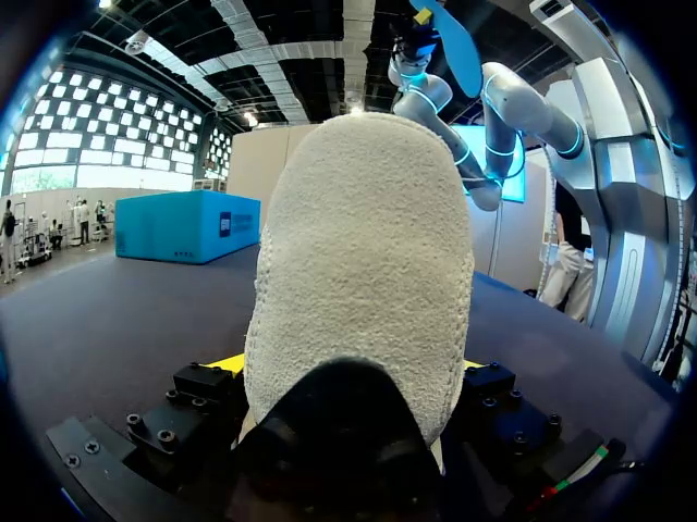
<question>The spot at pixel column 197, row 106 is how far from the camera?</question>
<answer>4.47 meters.</answer>
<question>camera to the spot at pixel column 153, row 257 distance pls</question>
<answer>0.36 meters.</answer>
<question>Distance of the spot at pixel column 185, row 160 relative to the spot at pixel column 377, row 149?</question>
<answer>7.70 meters.</answer>
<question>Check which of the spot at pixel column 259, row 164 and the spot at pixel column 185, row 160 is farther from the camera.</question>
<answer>The spot at pixel column 185, row 160.</answer>
